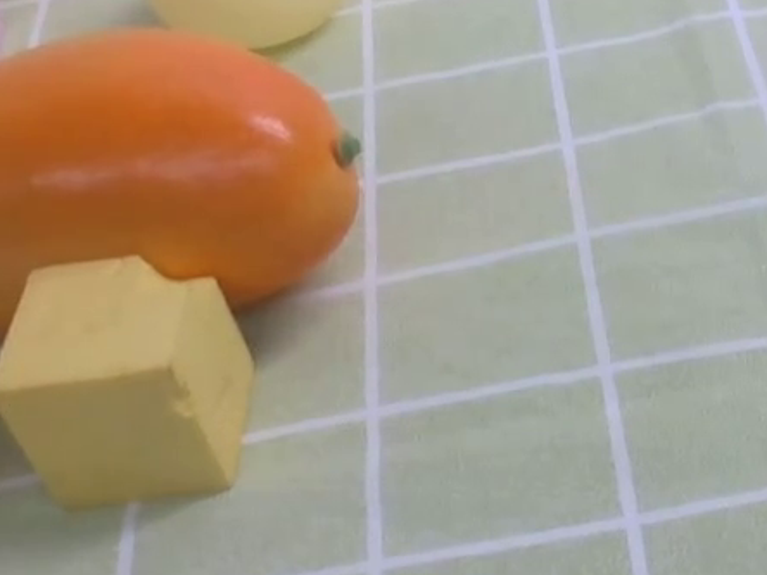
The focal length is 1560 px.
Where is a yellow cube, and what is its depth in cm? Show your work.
Pixel: (126, 361)
Edges: (107, 261), (136, 500)
Size in pixels = sqrt((136 - 107)^2 + (500 - 261)^2) = 241 px
Actual size: about 4.9 cm
Depth = focal length * actual size / size in pixels = 1560 * 4.9 / 241 = 31.7 cm
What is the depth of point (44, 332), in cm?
31.1
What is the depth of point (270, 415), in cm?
33.1
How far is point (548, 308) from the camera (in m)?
0.340
